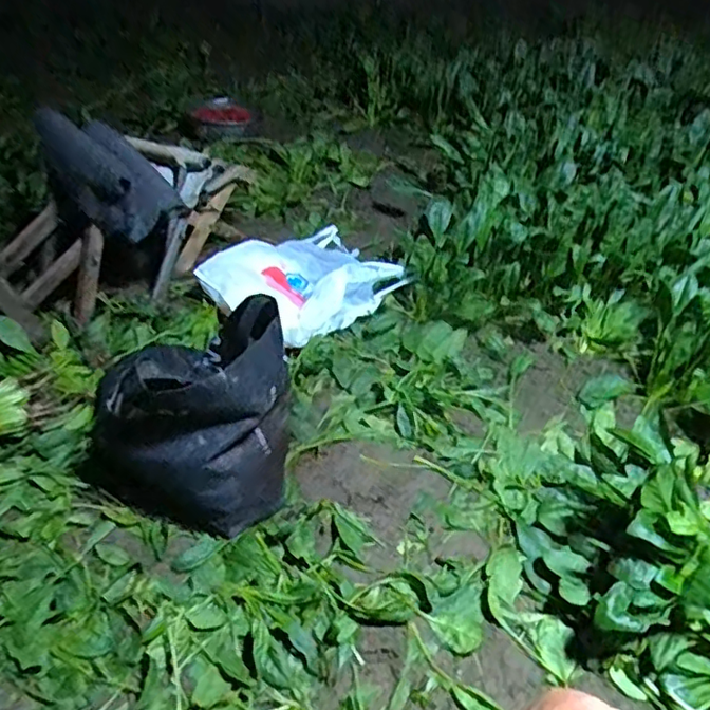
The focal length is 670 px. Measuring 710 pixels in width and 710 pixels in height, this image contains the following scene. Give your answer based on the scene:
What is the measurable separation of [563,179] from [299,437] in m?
0.74

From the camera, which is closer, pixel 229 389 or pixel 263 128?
pixel 229 389

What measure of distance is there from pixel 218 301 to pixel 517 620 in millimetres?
700

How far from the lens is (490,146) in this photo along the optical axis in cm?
143.9

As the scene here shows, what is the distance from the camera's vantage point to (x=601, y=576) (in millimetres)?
794

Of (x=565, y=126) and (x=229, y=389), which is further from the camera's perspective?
(x=565, y=126)

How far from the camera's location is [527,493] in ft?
3.14

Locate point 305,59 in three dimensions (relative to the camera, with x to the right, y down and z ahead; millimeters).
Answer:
(-175, -1053, 2387)

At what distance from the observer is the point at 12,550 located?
0.86 m

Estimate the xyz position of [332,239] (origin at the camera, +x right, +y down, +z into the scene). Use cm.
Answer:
(-4.6, -23.7, 136.8)

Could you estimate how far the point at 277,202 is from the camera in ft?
5.45

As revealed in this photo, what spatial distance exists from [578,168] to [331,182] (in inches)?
24.72

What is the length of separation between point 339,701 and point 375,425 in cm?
40.8

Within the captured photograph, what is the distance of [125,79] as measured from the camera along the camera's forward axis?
2.12m

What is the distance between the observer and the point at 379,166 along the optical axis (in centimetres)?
178.6

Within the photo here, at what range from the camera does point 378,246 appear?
143.3 cm

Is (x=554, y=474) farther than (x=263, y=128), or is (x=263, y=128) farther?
(x=263, y=128)

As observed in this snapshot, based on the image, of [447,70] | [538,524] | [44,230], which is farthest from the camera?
[447,70]

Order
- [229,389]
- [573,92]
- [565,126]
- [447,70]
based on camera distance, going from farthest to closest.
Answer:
1. [447,70]
2. [573,92]
3. [565,126]
4. [229,389]

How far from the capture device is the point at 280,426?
35.70 inches

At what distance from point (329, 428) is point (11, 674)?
0.51 m

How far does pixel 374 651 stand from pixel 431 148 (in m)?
1.42

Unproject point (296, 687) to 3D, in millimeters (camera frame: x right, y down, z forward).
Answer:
(-67, 379, 762)
